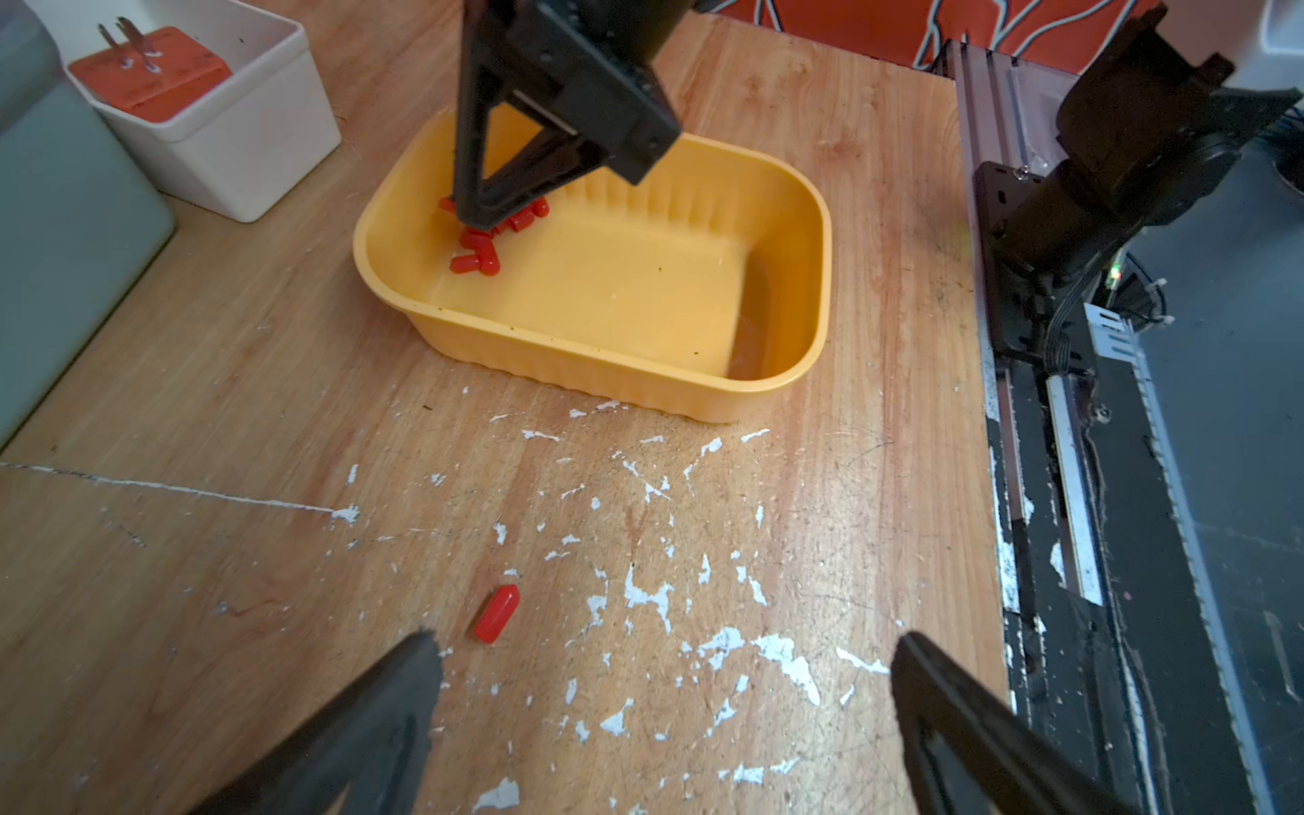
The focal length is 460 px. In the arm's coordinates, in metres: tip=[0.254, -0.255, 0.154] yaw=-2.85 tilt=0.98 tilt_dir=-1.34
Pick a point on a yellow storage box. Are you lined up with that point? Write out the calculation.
Yellow storage box: pixel (824, 239)
Where the gripper would land if lowered straight down: (632, 659)
Gap right in the image ≈ 0.103 m
Gap up in the image ≈ 0.199 m
Image right, in the arm's axes = (cos(yaw), sin(yaw)) = (cos(-2.85), sin(-2.85)) = (-0.958, -0.287)
Image up, in the arm's axes = (-sin(yaw), cos(yaw)) = (0.287, -0.958)
Move = gap right × image right + gap up × image up = 0.103 × (-0.958, -0.287) + 0.199 × (0.287, -0.958) = (-0.042, -0.220) m
Goal = tip + move = (0.254, -0.255) + (-0.042, -0.220) = (0.212, -0.475) m
Length of the move = √((-0.042)² + (-0.220)²) = 0.224 m
Lined up (within 0.02 m)? 0.224 ≥ 0.02, so no
